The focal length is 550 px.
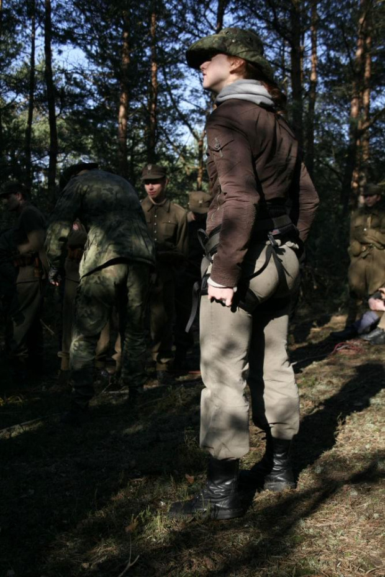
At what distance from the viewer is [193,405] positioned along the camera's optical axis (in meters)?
5.10

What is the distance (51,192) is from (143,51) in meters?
4.51

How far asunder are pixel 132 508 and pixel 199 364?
501 cm

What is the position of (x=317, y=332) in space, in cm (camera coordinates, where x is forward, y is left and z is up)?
(959, -219, -77)

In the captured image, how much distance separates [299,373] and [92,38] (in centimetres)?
957

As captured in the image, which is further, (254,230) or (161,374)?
(161,374)

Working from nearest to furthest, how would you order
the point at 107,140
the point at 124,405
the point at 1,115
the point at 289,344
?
the point at 124,405
the point at 289,344
the point at 1,115
the point at 107,140

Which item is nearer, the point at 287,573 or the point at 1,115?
the point at 287,573

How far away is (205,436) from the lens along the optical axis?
2.73 metres

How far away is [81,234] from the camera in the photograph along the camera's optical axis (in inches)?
263

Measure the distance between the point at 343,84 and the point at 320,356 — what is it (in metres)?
11.2

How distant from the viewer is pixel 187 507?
2.78 m

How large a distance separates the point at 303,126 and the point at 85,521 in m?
10.4

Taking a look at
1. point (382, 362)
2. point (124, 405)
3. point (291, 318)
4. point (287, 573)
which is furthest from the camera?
point (382, 362)

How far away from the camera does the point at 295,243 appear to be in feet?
9.80

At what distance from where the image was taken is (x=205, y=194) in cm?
747

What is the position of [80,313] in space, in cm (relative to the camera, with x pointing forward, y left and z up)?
(473, 97, -22)

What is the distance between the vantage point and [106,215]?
4.86 meters

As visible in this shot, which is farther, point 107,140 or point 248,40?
point 107,140

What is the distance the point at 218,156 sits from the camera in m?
2.59

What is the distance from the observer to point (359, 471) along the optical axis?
3227 mm

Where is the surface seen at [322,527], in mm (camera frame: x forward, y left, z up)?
(2625, -622, -1141)

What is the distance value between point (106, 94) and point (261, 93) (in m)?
11.4
